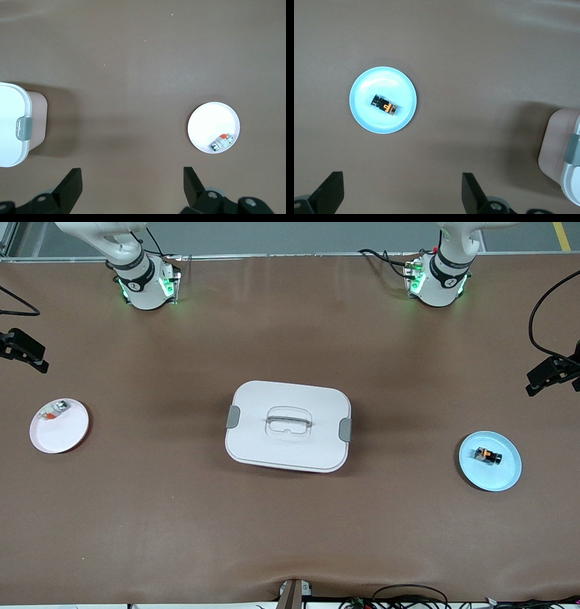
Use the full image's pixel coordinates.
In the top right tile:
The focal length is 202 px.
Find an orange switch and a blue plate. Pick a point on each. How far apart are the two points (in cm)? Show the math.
Orange switch: at (385, 105), depth: about 53.7 cm
Blue plate: at (359, 108), depth: about 57.4 cm
Gap across the image: about 8.0 cm
Depth gap = 57.4 - 53.7 = 3.7 cm
Distance = sqrt(gap across the image^2 + depth gap^2) = sqrt(8.0^2 + 3.7^2) = 8.8 cm
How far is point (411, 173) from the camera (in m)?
0.585
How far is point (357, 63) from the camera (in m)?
0.572
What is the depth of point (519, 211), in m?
0.586
